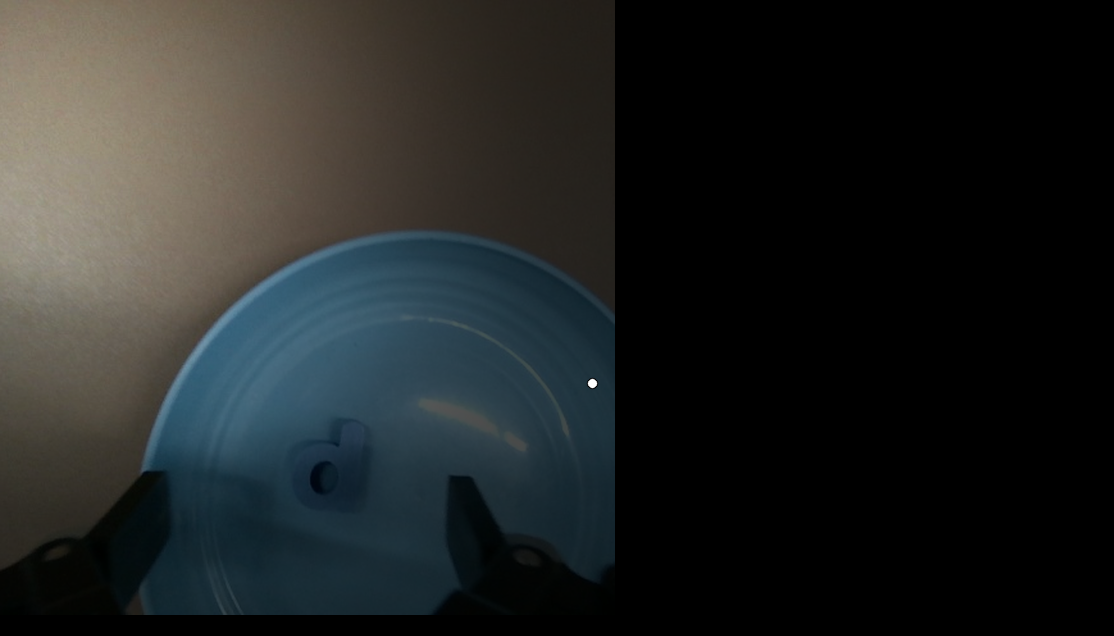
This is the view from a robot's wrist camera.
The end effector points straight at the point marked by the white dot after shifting 11.0 cm right and 3.2 cm up.
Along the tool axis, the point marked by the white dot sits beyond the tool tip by 3.3 cm.
